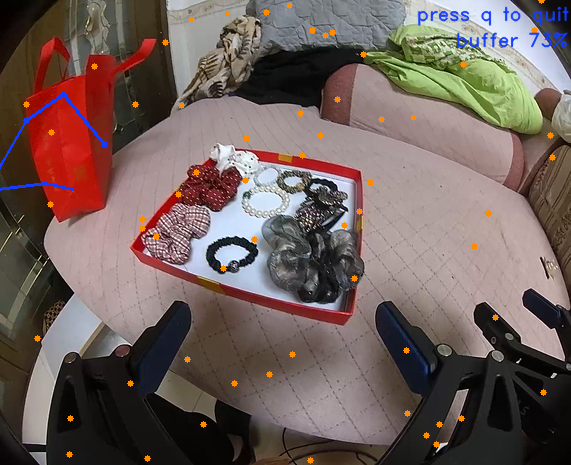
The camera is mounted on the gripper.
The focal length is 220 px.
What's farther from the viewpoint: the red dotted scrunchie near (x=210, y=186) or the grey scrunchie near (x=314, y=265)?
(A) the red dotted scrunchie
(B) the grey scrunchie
(A) the red dotted scrunchie

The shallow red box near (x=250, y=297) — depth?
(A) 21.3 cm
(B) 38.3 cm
(A) 21.3 cm

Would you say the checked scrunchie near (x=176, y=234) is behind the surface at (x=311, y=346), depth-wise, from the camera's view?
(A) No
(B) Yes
(B) Yes

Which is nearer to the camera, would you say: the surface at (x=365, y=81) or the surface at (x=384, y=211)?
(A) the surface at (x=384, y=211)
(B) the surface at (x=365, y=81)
(A) the surface at (x=384, y=211)

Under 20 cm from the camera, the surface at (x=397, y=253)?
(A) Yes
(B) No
(B) No

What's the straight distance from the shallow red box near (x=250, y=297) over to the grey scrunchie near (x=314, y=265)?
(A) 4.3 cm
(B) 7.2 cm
(B) 7.2 cm

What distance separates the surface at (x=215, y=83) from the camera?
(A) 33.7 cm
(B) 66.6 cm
(B) 66.6 cm

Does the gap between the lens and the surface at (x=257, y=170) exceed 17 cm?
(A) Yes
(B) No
(A) Yes

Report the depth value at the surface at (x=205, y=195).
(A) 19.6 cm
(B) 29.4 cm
(B) 29.4 cm

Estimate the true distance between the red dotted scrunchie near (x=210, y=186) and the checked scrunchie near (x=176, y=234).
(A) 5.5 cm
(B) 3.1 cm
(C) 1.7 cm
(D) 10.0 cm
(D) 10.0 cm

